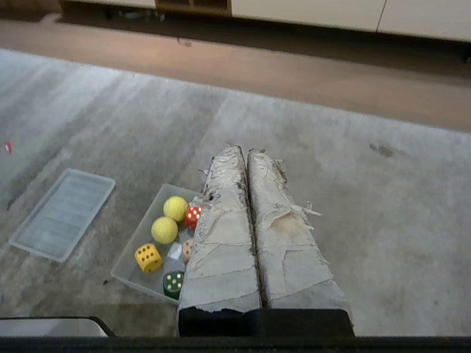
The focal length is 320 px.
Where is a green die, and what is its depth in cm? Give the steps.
Location: (173, 277)
Edge pixels: (170, 296), (174, 270)
Span in pixels = sqrt((174 - 170)^2 + (296 - 270)^2) = 26 px
Actual span: about 5.5 cm
Depth = focal length * actual span / span in pixels = 320 * 5.5 / 26 = 67.7 cm
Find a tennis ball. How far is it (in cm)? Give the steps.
Location: (165, 226)
Edge pixels: (152, 224), (176, 236)
Span in pixels = sqrt((176 - 152)^2 + (236 - 224)^2) = 27 px
Actual span: about 6.6 cm
Depth = focal length * actual span / span in pixels = 320 * 6.6 / 27 = 78.2 cm
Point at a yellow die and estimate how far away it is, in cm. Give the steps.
Location: (147, 255)
Edge pixels: (141, 246), (155, 270)
Span in pixels = sqrt((155 - 141)^2 + (270 - 246)^2) = 28 px
Actual span: about 6.6 cm
Depth = focal length * actual span / span in pixels = 320 * 6.6 / 28 = 75.4 cm
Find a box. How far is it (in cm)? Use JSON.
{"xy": [145, 282], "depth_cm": 75.5}
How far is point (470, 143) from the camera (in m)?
0.95
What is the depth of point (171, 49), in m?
1.45
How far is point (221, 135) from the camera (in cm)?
105.4
